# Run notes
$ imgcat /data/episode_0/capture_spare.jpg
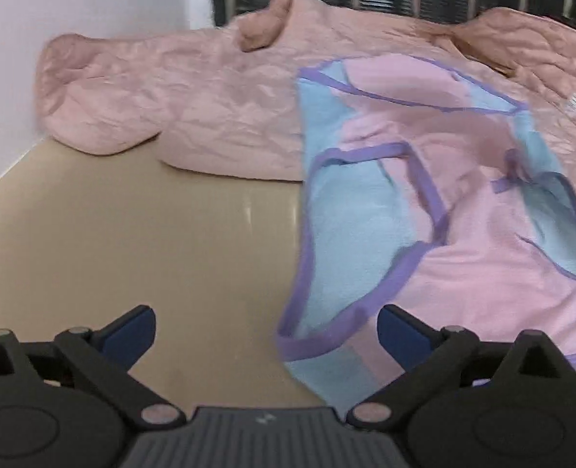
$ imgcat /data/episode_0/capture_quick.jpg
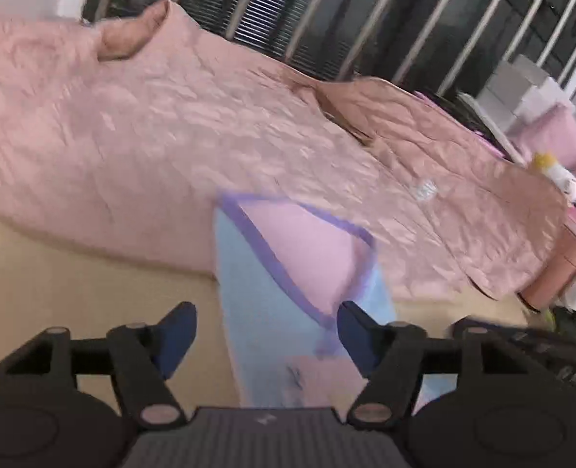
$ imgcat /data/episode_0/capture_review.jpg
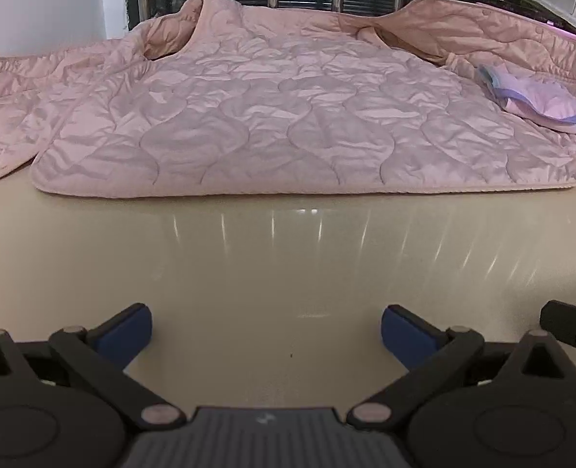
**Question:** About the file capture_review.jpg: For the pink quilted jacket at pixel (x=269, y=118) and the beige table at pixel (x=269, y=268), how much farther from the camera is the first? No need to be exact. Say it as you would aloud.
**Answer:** five inches

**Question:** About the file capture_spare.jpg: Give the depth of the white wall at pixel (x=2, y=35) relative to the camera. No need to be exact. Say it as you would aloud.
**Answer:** ten inches

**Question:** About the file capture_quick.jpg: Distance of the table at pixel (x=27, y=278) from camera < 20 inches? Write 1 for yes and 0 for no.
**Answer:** 1

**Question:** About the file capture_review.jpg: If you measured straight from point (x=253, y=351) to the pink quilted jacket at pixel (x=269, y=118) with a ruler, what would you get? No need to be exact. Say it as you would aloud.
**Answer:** nine inches

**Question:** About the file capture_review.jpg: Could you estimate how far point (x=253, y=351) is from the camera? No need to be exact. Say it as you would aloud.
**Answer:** six inches

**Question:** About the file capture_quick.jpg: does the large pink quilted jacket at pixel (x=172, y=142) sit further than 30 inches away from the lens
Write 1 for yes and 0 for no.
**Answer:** 0

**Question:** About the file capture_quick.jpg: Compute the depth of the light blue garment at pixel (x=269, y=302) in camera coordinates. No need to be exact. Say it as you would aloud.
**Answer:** nine inches

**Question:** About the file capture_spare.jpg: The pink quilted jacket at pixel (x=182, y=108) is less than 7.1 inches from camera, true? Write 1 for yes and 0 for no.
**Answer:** 0

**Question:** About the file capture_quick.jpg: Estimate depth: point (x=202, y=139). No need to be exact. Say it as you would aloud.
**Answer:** fifteen inches

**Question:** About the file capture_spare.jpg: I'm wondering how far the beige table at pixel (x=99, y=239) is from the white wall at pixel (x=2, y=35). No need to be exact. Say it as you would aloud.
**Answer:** eleven inches

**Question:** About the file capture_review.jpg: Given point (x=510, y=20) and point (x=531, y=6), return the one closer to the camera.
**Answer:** point (x=510, y=20)

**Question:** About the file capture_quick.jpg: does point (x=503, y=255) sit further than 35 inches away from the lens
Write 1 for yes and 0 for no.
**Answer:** 0

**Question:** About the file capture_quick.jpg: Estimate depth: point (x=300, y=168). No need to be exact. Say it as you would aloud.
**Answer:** seventeen inches

